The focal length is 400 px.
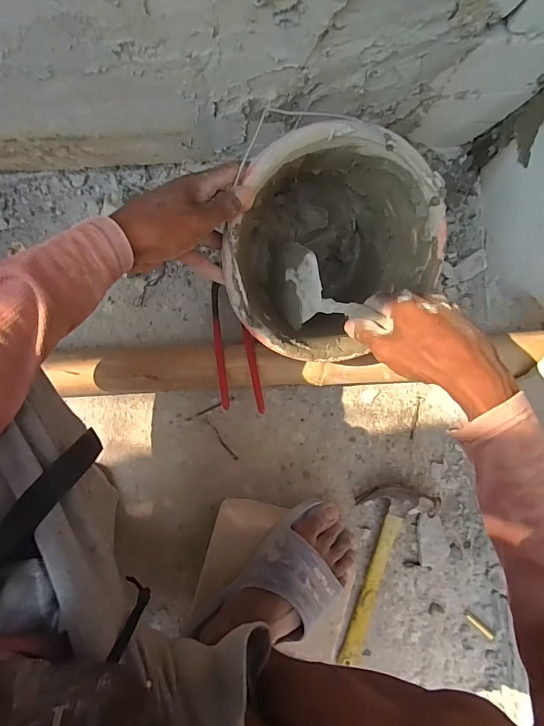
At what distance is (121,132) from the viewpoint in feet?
1.557

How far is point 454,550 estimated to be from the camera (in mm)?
620

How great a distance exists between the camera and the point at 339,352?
0.462 metres

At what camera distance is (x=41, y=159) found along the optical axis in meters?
0.517

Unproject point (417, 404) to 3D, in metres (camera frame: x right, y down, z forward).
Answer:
(0.222, 0.063, 0.612)

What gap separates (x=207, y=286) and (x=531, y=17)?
0.444 metres

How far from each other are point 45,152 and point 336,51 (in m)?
0.368

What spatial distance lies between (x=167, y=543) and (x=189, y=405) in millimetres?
207

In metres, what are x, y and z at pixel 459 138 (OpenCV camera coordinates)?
(0.263, -0.315, 0.564)

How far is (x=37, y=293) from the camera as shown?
27.7 cm

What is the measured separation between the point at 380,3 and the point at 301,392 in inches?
17.14

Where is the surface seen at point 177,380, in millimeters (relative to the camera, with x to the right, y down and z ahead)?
(-123, 23, 526)

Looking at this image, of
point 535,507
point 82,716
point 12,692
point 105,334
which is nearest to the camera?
point 82,716

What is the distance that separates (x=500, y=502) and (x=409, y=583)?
0.393m

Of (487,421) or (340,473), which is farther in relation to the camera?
(340,473)

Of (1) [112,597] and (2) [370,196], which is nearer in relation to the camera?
(1) [112,597]

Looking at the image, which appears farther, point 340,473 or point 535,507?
point 340,473

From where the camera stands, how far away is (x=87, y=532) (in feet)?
1.075

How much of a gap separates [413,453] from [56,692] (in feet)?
1.673

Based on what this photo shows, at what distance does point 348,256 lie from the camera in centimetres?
55.7

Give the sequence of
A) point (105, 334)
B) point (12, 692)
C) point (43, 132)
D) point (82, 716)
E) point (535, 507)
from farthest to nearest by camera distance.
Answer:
1. point (105, 334)
2. point (43, 132)
3. point (535, 507)
4. point (12, 692)
5. point (82, 716)

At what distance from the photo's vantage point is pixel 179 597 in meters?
0.588

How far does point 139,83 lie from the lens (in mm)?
392
